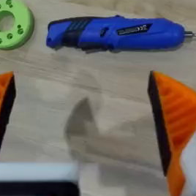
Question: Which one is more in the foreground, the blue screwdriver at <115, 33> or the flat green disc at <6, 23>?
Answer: Of the two, the blue screwdriver at <115, 33> and the flat green disc at <6, 23>, the one nearest the camera is the blue screwdriver.

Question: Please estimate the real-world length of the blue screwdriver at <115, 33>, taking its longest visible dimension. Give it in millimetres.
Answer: In the real world, the longest dimension of the blue screwdriver at <115, 33> is about 220 millimetres.

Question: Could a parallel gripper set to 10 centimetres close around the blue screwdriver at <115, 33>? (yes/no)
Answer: yes

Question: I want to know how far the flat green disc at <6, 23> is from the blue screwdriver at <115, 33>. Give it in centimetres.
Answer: The flat green disc at <6, 23> and the blue screwdriver at <115, 33> sit about 19.1 centimetres from each other.

